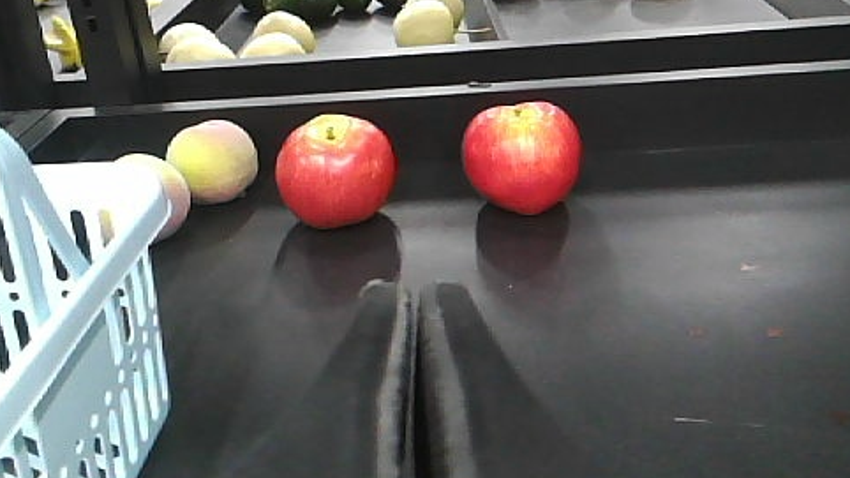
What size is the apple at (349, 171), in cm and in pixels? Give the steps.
True span ≈ 9.9 cm
Opposite edges: (275, 171), (395, 171)
Span in the image = 395 - 275 = 120 px
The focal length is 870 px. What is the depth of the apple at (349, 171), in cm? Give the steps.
Depth = focal length · true span / span in the image = 870 · 9.9 / 120 = 71.8 cm
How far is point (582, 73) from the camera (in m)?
0.92
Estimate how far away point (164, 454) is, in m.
0.51
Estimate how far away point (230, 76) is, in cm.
93.0
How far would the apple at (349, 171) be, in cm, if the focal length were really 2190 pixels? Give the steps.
Depth = focal length · true span / span in the image = 2190 · 9.9 / 120 = 180.7 cm
